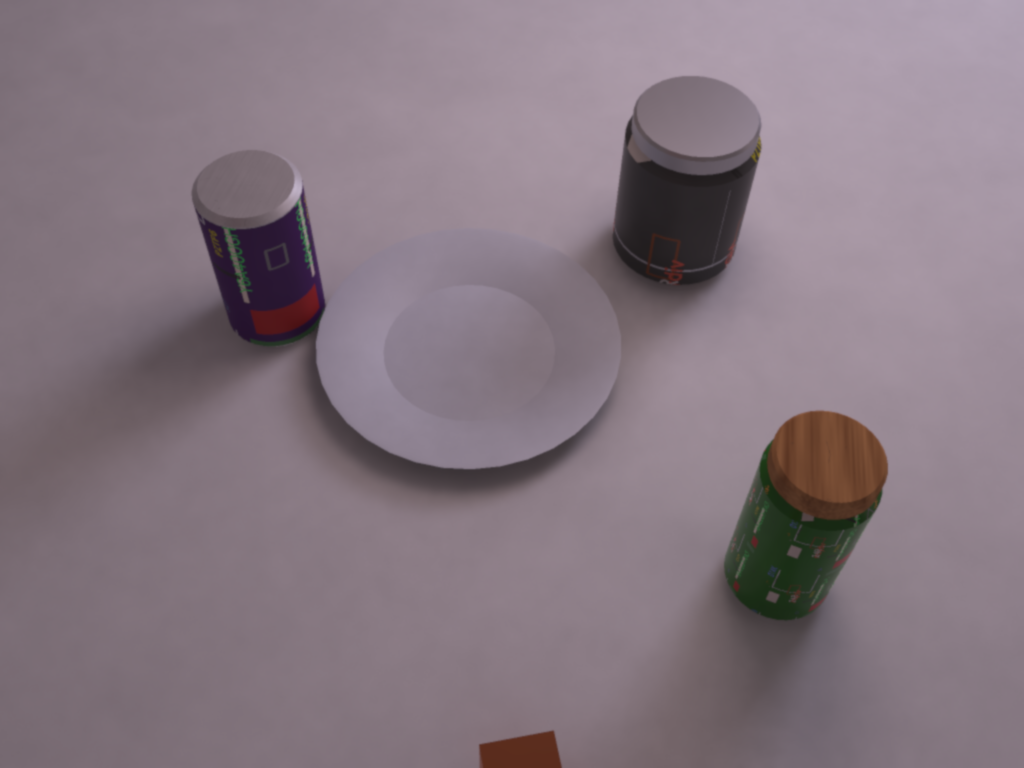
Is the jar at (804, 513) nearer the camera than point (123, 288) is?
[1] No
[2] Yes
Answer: [2]
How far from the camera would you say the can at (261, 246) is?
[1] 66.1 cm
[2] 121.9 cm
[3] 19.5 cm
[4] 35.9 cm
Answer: [1]
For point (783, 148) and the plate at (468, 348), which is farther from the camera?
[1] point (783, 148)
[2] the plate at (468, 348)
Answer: [1]
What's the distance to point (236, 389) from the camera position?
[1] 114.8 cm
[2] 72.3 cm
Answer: [2]
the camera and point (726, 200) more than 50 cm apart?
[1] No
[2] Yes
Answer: [2]
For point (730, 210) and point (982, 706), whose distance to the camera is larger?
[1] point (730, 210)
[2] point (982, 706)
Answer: [1]
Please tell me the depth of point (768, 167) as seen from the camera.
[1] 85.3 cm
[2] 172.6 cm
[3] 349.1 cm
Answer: [1]
